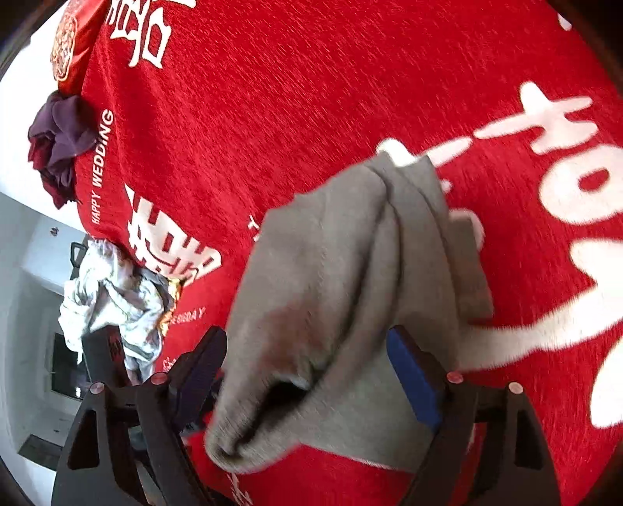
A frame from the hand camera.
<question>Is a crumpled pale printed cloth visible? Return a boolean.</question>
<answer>True</answer>
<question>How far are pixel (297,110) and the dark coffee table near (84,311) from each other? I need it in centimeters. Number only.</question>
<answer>Not in frame.</answer>
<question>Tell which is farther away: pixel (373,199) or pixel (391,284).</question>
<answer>pixel (373,199)</answer>
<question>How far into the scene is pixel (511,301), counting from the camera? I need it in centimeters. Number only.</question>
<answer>10.7</answer>
